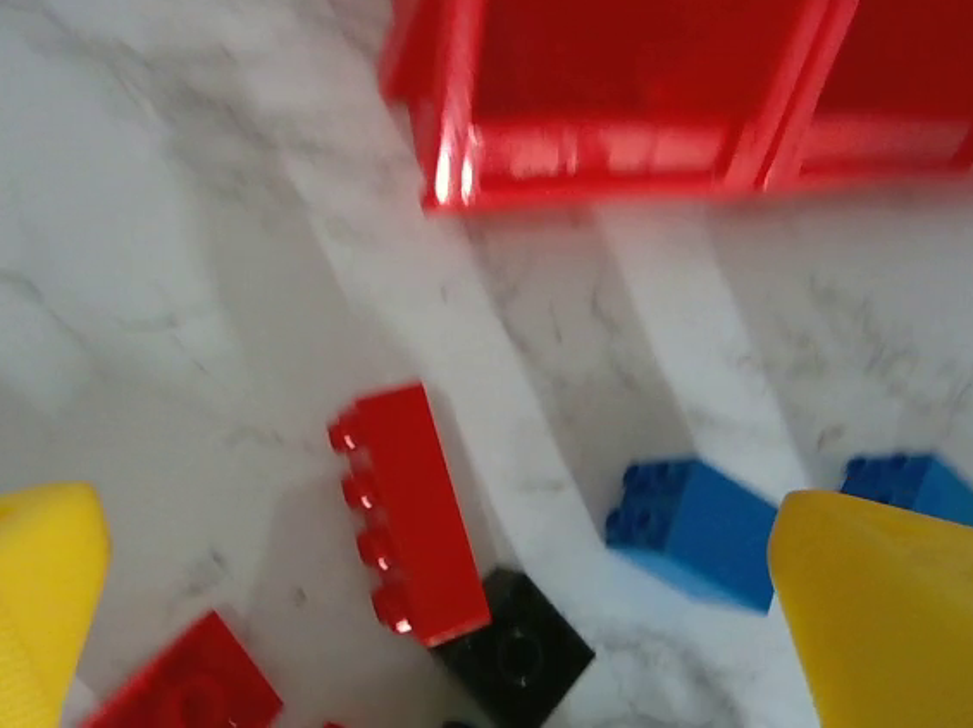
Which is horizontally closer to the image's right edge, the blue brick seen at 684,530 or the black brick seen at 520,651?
the blue brick
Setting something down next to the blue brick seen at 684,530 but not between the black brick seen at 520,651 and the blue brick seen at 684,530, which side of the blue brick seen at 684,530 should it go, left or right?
right
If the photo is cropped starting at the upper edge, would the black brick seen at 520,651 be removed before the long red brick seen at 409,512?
no
